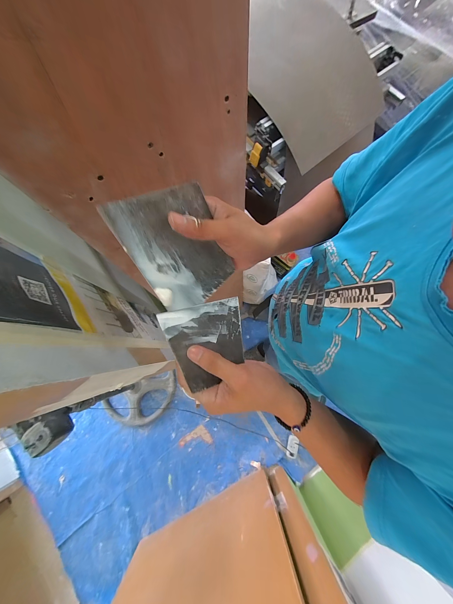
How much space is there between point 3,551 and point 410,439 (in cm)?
212.4

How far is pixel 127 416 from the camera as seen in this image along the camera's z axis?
1.333 meters

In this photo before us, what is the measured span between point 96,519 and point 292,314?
5.596 ft

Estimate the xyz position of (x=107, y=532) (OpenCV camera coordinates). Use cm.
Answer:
(-66.1, 128.3, 121.6)

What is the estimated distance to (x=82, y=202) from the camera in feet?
0.956

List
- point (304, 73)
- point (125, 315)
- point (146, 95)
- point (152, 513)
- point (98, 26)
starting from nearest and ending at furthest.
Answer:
1. point (98, 26)
2. point (146, 95)
3. point (125, 315)
4. point (304, 73)
5. point (152, 513)

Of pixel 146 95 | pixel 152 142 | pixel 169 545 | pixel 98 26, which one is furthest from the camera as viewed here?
pixel 169 545

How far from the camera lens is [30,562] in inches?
47.07

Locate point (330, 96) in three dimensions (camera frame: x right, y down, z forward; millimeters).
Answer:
(346, -679, 725)

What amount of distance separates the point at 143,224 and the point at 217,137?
9.42 inches

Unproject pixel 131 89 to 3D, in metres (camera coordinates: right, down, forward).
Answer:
(-0.102, -0.228, 0.235)

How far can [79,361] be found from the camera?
0.262 meters

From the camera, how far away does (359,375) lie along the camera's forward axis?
0.240m

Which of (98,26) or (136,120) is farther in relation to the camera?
(136,120)

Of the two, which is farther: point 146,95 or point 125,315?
point 125,315

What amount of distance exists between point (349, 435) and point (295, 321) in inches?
7.11

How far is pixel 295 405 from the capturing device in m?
0.270

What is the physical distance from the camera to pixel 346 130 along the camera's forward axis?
76.0 centimetres

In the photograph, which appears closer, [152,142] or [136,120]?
[136,120]

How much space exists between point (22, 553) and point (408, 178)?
2234 mm

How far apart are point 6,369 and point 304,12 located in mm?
1216

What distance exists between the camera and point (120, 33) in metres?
0.199

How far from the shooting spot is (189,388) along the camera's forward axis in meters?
0.250
